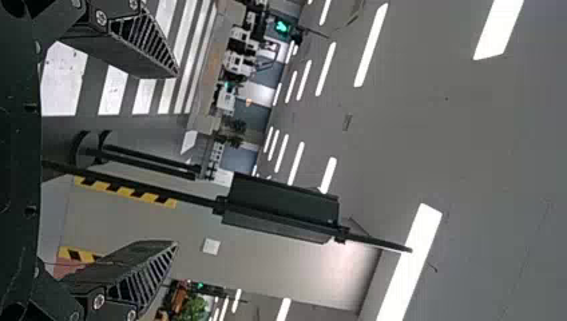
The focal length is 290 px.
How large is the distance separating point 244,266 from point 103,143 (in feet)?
5.011

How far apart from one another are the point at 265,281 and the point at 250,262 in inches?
8.53

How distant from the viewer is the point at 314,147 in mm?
5470

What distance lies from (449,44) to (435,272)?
1868 millimetres

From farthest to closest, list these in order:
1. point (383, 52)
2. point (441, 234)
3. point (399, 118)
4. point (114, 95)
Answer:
point (383, 52) → point (399, 118) → point (114, 95) → point (441, 234)

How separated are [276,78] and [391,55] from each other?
25.193 feet

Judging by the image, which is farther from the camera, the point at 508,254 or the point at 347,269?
the point at 347,269

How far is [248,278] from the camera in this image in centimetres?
243.5

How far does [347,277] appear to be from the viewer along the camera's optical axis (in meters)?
2.586

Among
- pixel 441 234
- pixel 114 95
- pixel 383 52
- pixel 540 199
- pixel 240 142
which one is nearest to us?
pixel 540 199

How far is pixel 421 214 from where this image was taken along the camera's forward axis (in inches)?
88.60

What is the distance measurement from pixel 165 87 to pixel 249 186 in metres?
2.593

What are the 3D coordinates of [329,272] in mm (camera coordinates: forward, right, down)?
(2551, 401, 1002)

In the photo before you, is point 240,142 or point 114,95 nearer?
point 114,95

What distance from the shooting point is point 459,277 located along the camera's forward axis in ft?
5.833

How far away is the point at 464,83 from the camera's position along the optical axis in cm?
217.5

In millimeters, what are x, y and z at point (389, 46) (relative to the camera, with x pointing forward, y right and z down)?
(3545, 1299, -1390)

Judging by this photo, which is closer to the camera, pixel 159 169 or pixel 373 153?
pixel 159 169

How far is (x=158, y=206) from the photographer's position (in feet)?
7.350

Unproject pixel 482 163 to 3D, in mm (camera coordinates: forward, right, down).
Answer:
(1844, 1271, 32)

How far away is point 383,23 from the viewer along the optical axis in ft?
12.894

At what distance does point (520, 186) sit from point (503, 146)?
0.280 m

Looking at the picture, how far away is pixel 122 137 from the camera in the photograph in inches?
110.12
